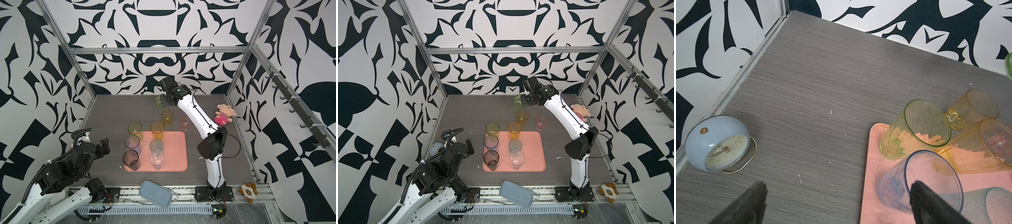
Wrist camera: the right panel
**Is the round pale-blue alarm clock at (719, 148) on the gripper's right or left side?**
I'm going with left.

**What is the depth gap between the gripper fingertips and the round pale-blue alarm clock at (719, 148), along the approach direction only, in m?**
0.134m along the approach axis.

